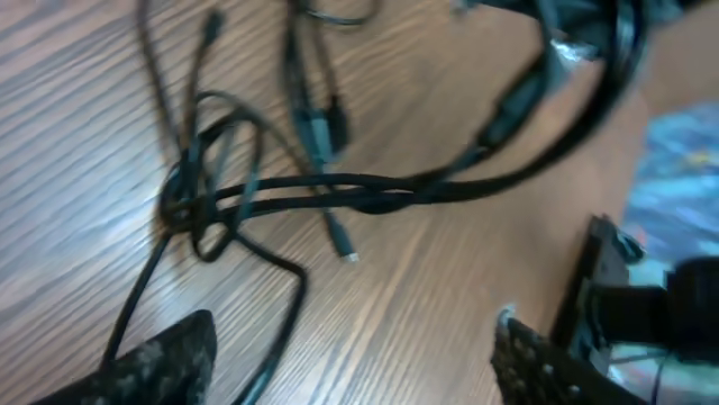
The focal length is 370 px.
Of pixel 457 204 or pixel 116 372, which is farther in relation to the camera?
pixel 457 204

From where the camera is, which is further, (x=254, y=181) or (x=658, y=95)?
(x=658, y=95)

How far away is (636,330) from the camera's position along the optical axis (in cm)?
35.6

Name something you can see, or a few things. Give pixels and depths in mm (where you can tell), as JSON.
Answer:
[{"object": "silver-tipped plug", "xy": [351, 258], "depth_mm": 288}, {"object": "cables", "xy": [336, 192]}]

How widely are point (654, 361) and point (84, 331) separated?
46.1cm

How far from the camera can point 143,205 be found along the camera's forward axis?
0.22 meters

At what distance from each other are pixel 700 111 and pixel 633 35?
2.815 feet

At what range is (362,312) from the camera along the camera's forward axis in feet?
0.93

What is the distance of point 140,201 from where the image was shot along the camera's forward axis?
0.22 meters

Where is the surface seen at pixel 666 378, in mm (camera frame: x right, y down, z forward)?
(285, 163, 336)

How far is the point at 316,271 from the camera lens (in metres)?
0.27

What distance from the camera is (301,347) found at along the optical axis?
0.827 feet

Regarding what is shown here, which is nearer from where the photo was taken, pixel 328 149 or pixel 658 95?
pixel 328 149

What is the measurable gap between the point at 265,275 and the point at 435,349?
0.16m

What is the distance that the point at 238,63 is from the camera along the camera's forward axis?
0.27 m

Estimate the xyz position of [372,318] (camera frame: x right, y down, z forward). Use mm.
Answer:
(9, 91, 288)

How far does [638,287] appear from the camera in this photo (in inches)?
14.98

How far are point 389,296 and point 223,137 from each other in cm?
17.7
